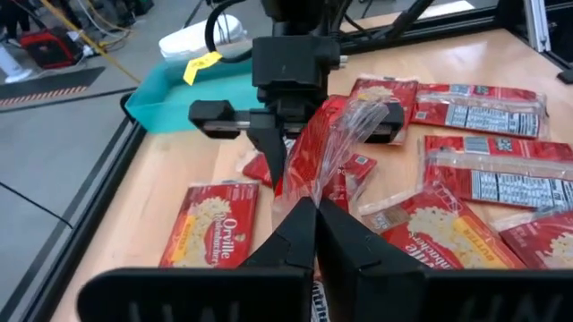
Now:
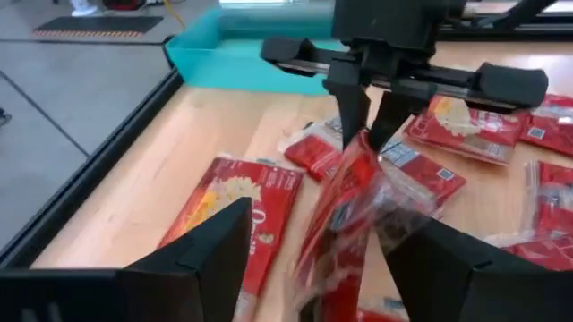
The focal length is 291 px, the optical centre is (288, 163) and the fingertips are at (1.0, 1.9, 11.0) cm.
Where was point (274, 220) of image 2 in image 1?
[243, 223]
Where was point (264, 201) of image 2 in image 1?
[233, 211]
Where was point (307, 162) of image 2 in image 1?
[261, 174]
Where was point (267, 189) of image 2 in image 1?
[234, 202]
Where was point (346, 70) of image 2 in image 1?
[264, 119]
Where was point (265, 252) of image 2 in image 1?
[241, 247]
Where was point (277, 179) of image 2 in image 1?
[240, 193]
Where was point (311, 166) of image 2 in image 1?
[264, 177]
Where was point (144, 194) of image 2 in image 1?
[136, 231]
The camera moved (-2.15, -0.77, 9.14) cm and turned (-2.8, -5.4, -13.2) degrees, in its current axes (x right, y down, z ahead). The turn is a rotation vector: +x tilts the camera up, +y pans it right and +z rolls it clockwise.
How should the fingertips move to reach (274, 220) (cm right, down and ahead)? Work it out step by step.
In image 1: (243, 223)
Lens distortion: small
Without the rotation = (243, 223) rotated by (2.8, 5.4, 13.2) degrees = (260, 199)
Parallax in y = 199 - 220 = -21 px
Pixels from centre = 199 - 163 = 36 px
Depth = (focal length * move down - pixels from centre * move ahead) / parallax = (291 * (-0.77) - 36 * 9.14) / (-21) = (-224.07 - 329.04) / (-21) = -553.11 / (-21) = 26.3 cm
Right of the camera = (x - centre x) * depth / focal length = (274 - 288) * 26.3 / 291 = -1.3 cm
Down from the camera = (y - centre y) * depth / focal length = (220 - 163) * 26.3 / 291 = 5.2 cm
From the fingertips = (right, down, depth) - fingertips = (-1.3, 5.2, 26.3) - (1.0, 1.9, 11.0) = (-2.3, 3.3, 15.3) cm
Between the fingers? no
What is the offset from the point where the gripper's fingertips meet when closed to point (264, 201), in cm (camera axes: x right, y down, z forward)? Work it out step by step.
In image 1: (233, 211)
Lens distortion: small
Without the rotation = (233, 211) rotated by (2.8, 5.4, 13.2) degrees = (253, 186)
Parallax in y = 186 - 201 = -15 px
Pixels from centre = 186 - 163 = 23 px
Depth = (focal length * move down - pixels from centre * move ahead) / parallax = (291 * (-0.77) - 23 * 9.14) / (-15) = (-224.07 - 210.22) / (-15) = -434.29 / (-15) = 29.0 cm
Right of the camera = (x - centre x) * depth / focal length = (264 - 288) * 29.0 / 291 = -2.4 cm
Down from the camera = (y - centre y) * depth / focal length = (201 - 163) * 29.0 / 291 = 3.8 cm
From the fingertips = (right, down, depth) - fingertips = (-2.4, 3.8, 29.0) - (1.0, 1.9, 11.0) = (-3.4, 1.9, 18.0) cm
Between the fingers? no
